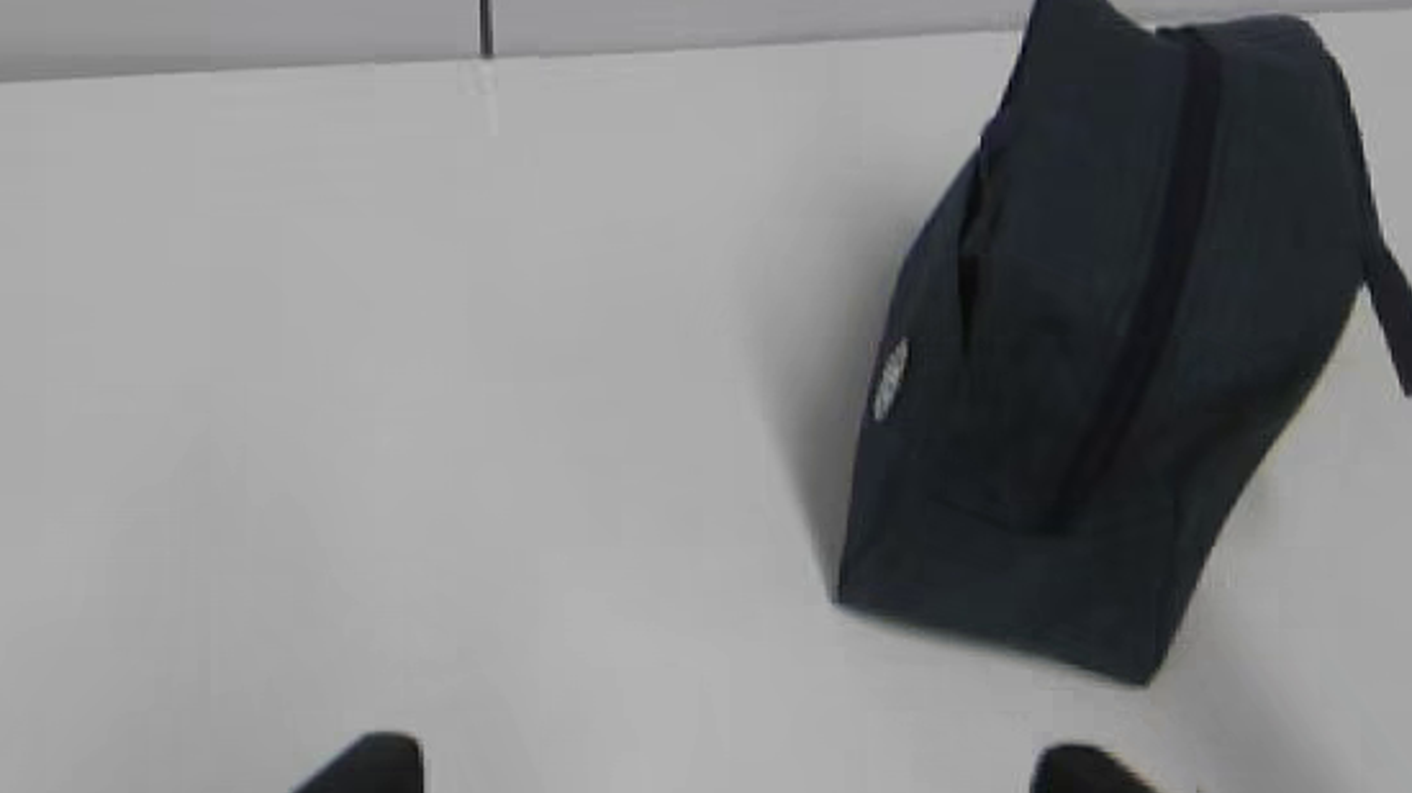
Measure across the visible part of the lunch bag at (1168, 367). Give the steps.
Physical size: about 22.8 cm
Endpoints: (1088, 672), (1262, 17)
Size in the image = sqrt((1262 - 1088)^2 + (672 - 17)^2) = 678 px
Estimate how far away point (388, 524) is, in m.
0.479
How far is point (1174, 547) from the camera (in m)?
0.411
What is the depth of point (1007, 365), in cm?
35.6
